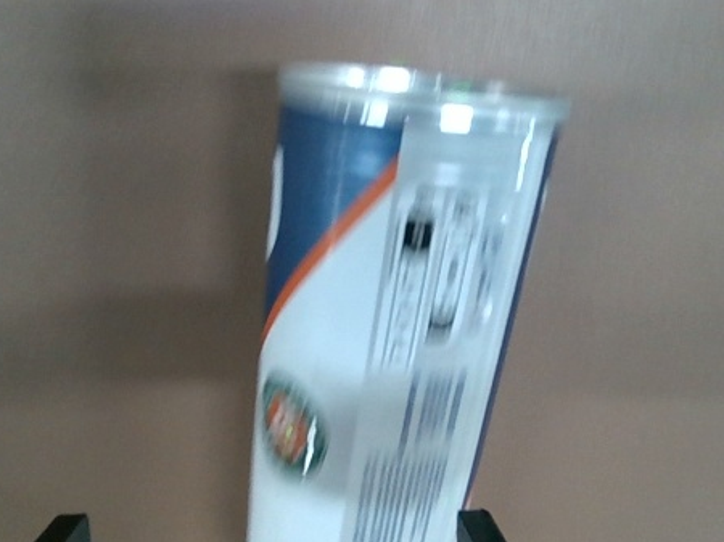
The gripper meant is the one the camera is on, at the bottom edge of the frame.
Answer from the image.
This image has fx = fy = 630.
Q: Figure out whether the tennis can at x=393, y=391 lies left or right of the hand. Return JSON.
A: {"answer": "right"}
